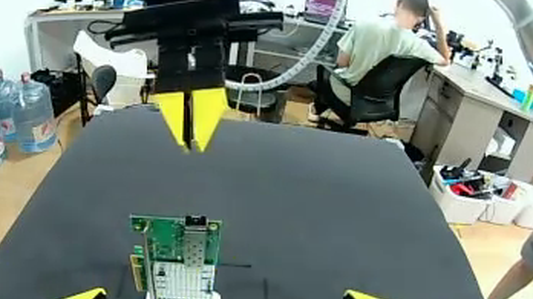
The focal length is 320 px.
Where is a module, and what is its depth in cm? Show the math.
Pixel: (175, 261)
Edges: (132, 263), (215, 265)
Size in the image = √((215 − 132)² + (265 − 263)²) = 83 px
True size ≈ 6.7 cm
Depth = focal length × true size / size in the image = 320 × 6.7 / 83 = 25.8 cm
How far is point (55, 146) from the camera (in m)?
1.873
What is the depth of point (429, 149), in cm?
173.2
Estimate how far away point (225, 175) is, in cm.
51.7
